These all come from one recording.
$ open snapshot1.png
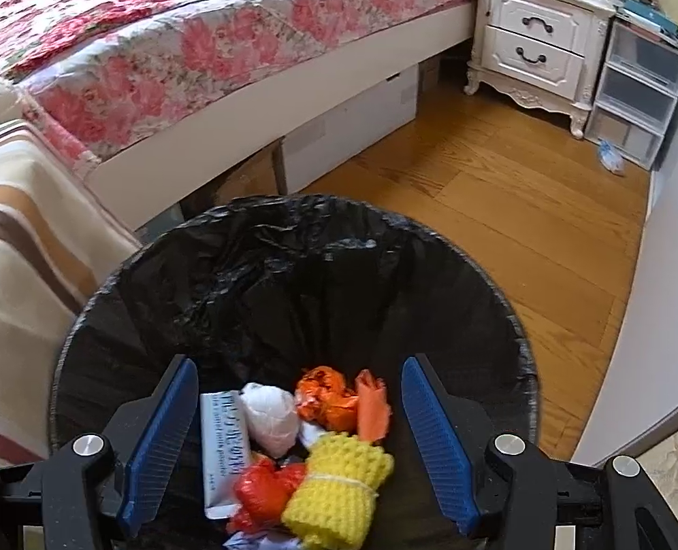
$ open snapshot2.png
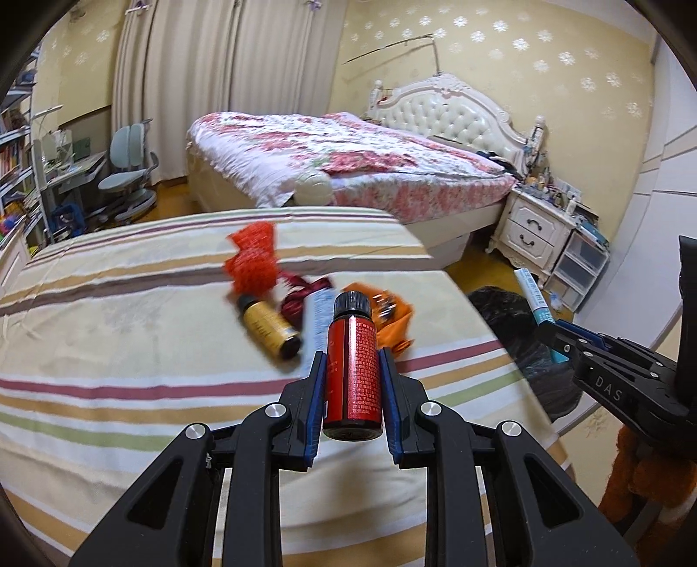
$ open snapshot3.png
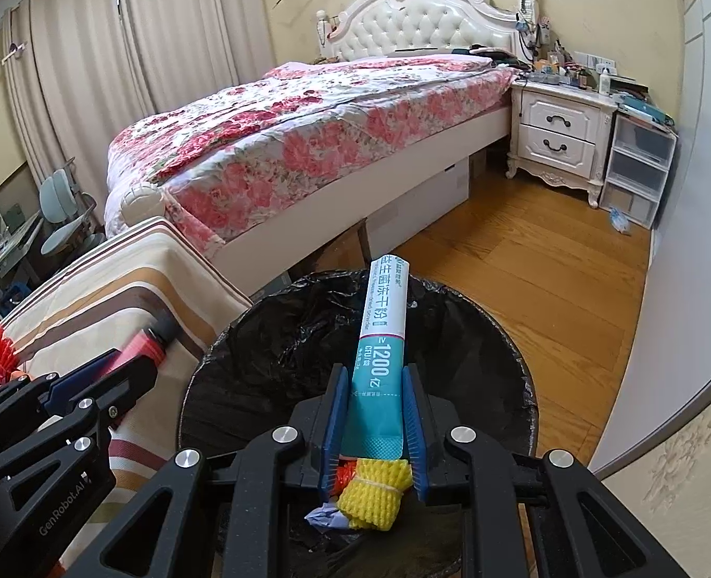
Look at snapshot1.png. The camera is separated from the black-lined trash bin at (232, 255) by two hundred eighty-one millimetres.
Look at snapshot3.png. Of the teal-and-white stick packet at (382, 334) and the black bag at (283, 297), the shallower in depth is the teal-and-white stick packet.
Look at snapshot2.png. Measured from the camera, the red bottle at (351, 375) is one hundred millimetres away.
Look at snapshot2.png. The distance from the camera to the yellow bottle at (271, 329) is one hundred ninety-two millimetres.
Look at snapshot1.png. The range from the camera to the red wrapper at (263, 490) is two hundred twenty-seven millimetres.
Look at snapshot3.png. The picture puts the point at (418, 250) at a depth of one thousand one hundred eighty-one millimetres.
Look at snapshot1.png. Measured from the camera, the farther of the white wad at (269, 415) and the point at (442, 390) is the white wad at (269, 415).
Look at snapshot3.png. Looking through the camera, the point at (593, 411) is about six hundred six millimetres away.
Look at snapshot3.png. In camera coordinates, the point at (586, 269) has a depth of nine hundred forty-eight millimetres.
